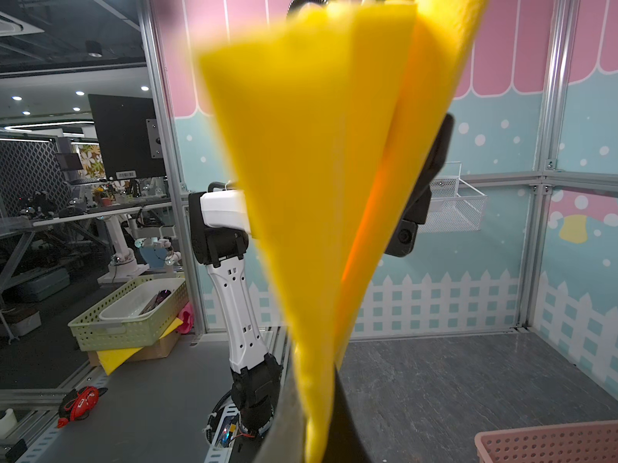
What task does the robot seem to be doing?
Handling a yellow cloth or sheet
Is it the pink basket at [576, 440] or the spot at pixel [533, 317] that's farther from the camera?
spot at pixel [533, 317]
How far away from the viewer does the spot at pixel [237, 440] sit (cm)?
52.2
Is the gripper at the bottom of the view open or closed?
The gripper looks closed, pinching the item it holds.
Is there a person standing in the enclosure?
No, there is no person in the enclosure.
